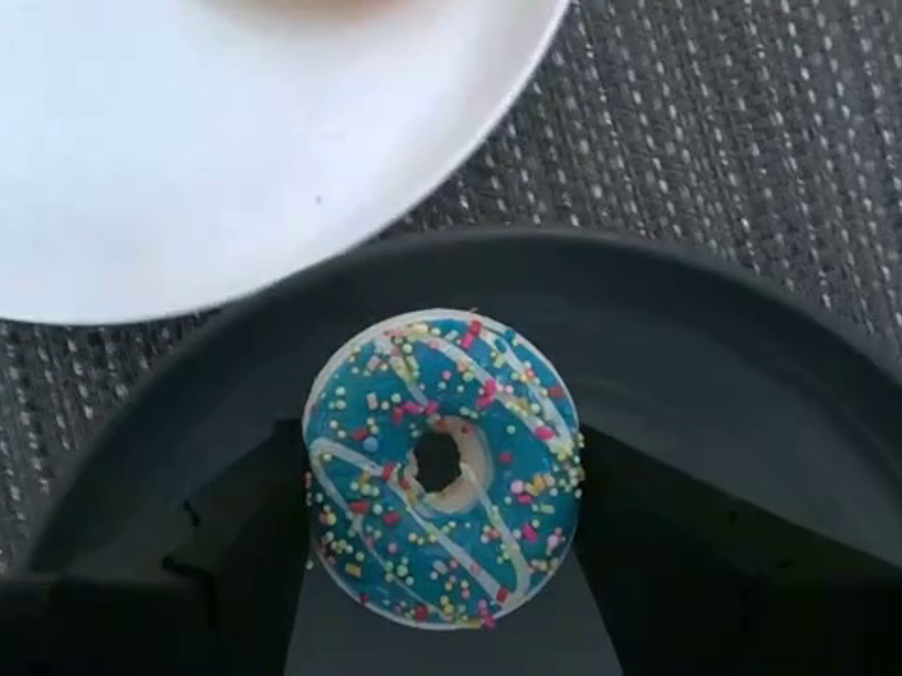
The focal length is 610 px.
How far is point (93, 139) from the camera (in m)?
0.131
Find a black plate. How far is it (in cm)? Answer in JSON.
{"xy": [752, 404], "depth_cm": 12.1}
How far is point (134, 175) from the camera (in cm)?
13.0
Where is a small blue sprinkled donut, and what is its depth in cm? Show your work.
Location: (442, 468)
Endpoints: (434, 310), (452, 628)
Apparent size = √((452 − 434)² + (628 − 310)²) = 319 px
True size ≈ 4.7 cm
Depth = focal length × true size / apparent size = 610 × 4.7 / 319 = 9.0 cm
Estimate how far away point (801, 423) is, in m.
0.119
